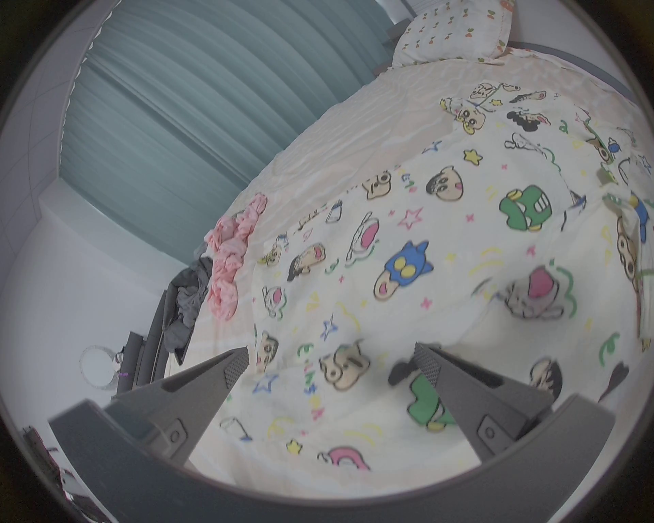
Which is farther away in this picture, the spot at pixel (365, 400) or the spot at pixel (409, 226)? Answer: spot at pixel (409, 226)
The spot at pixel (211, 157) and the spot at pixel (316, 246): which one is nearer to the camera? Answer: spot at pixel (316, 246)
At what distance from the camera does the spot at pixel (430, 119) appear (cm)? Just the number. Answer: 21.3
